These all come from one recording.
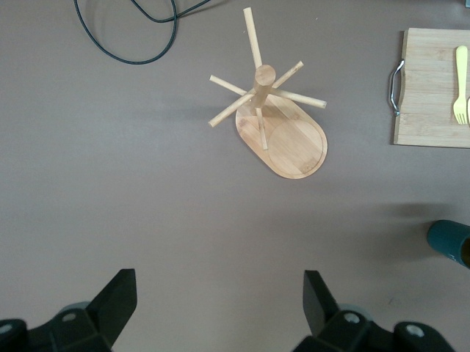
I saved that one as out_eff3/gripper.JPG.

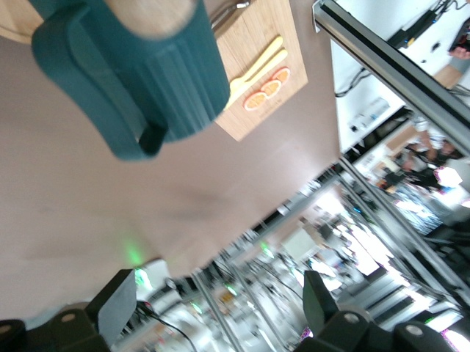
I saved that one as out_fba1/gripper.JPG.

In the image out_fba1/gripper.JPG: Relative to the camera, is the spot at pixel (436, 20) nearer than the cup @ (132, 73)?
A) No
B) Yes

A) No

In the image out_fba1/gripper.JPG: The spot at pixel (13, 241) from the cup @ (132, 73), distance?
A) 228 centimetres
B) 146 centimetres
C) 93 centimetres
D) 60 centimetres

D) 60 centimetres

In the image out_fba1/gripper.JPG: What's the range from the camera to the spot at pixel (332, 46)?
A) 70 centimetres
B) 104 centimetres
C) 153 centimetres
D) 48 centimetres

A) 70 centimetres

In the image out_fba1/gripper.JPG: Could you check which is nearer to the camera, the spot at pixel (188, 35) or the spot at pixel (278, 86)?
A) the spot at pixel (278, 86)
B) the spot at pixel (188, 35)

B) the spot at pixel (188, 35)

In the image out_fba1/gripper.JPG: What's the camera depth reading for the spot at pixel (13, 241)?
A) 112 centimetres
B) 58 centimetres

B) 58 centimetres

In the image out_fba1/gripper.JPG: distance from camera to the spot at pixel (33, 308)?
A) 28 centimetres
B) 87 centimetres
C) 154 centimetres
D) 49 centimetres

B) 87 centimetres

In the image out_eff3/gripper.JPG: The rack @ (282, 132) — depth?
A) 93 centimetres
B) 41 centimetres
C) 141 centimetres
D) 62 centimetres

D) 62 centimetres

